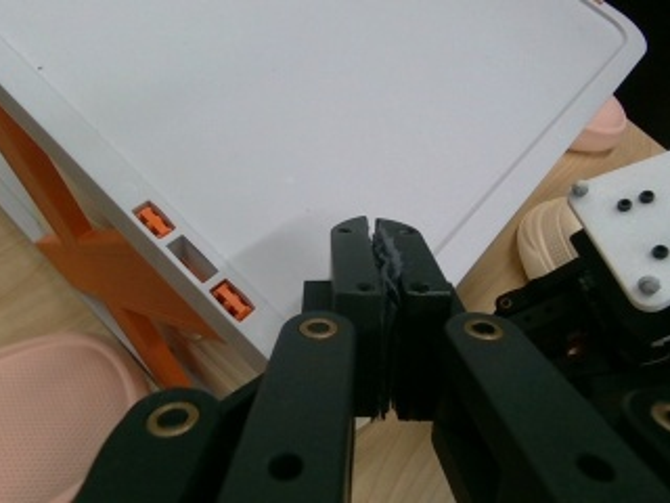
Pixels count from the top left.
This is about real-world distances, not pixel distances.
Q: What is the distance between point column 132, row 382 and point column 352, row 143, measured point to point? Tell me briefly.
A: Best guess: 16.5cm.
Q: I'm trying to tell which is farther from the camera, point column 585, row 61 or point column 415, row 258. Answer in a sentence.
A: Point column 585, row 61 is the more distant one.
Q: Along the viewing direction, how far away is point column 132, row 382? Tell me briefly.
A: Approximately 22.0cm.
Q: Out of point column 361, row 214 and point column 641, row 235, which is closer in? Answer in a sentence.
A: Point column 361, row 214 sits closer.
